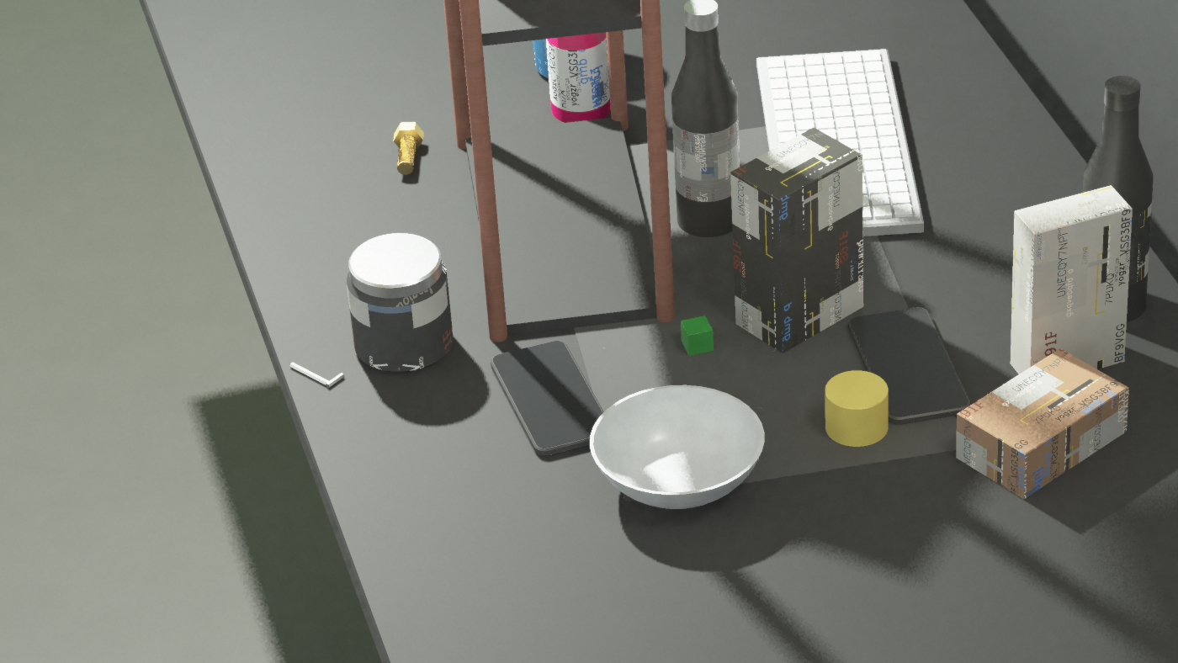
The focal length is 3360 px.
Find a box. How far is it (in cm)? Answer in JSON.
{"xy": [798, 239], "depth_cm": 290.2}
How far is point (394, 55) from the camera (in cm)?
339.3
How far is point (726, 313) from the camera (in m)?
3.012
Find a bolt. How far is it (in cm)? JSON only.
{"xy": [407, 145], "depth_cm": 322.4}
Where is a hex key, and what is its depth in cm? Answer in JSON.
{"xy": [317, 377], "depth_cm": 296.3}
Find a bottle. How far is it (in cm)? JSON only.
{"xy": [704, 128], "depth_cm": 303.5}
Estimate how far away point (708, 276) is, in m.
3.059
